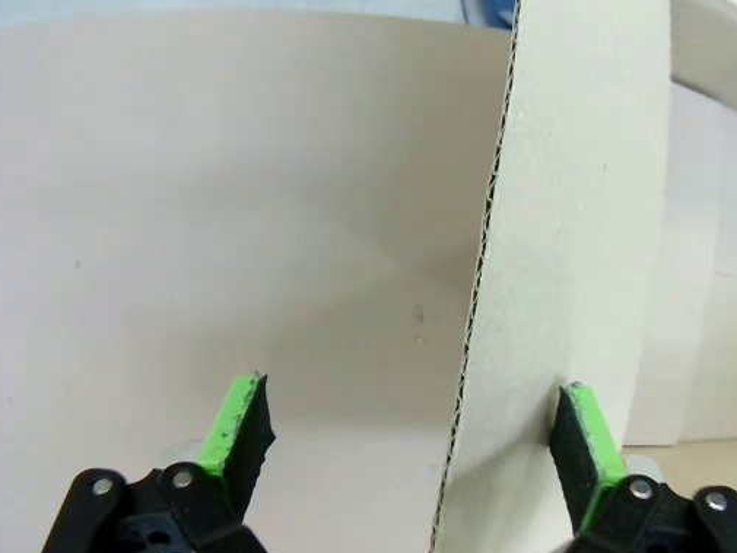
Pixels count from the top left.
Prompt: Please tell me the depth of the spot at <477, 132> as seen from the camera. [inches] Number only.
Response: 11.6

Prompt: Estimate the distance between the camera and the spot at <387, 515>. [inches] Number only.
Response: 11.7

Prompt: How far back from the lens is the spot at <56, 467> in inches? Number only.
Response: 10.6

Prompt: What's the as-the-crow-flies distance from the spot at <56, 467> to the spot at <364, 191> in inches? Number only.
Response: 9.8

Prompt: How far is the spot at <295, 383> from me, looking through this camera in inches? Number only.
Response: 11.3

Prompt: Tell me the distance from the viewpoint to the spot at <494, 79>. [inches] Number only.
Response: 11.6

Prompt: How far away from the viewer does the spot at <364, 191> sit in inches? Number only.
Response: 11.3

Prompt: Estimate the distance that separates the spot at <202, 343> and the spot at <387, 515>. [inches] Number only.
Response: 5.9

